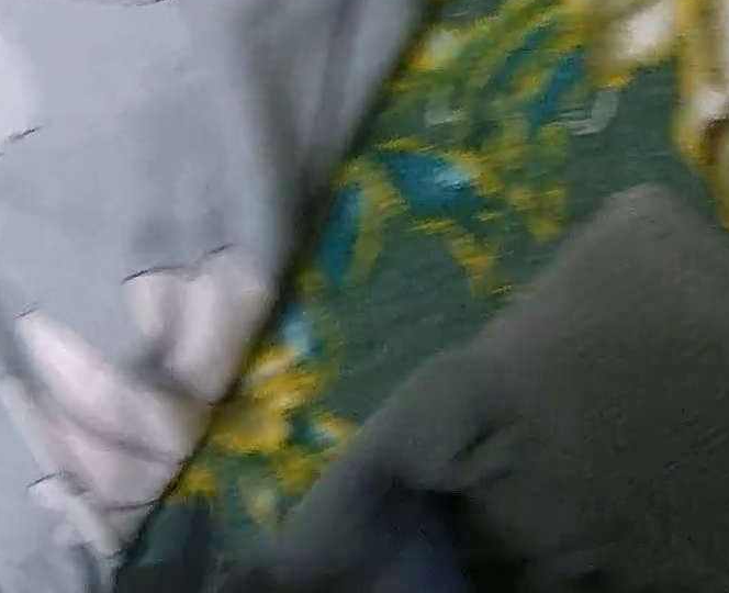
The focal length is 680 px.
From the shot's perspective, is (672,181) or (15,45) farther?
(15,45)

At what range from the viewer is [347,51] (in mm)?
161

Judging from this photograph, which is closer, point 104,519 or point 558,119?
point 558,119

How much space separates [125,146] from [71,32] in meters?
0.038

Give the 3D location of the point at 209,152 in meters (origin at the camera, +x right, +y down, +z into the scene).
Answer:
(-0.038, -0.036, 0.162)

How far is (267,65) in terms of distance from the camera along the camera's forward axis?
0.508 ft

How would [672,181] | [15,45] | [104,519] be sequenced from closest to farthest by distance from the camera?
[672,181], [15,45], [104,519]

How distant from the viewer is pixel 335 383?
0.615 ft

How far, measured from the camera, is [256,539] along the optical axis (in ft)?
0.664

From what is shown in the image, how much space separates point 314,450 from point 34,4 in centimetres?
15.5

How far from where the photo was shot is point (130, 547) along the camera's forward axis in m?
0.222

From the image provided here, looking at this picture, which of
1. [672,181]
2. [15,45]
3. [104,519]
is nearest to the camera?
[672,181]

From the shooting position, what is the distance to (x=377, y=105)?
0.582 ft

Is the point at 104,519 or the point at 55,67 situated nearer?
the point at 55,67

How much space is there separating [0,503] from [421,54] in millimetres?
204

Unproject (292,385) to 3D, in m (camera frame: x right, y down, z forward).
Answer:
(-0.021, 0.026, 0.194)

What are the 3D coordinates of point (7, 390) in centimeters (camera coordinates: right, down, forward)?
(-11.6, 3.0, 19.6)

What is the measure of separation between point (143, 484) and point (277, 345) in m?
0.068

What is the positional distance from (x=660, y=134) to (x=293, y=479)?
139 mm

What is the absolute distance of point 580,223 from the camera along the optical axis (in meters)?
0.156

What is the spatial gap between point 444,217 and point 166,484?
12.6cm

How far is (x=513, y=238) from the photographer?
6.43 inches

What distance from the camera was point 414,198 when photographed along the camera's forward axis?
17.4cm
